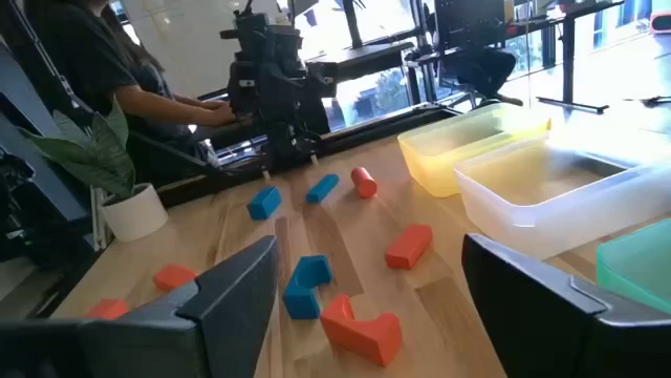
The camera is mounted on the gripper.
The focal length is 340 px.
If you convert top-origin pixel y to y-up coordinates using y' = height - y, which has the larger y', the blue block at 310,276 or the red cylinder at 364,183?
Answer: The red cylinder
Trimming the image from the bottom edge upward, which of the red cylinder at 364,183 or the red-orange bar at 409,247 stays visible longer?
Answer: The red cylinder
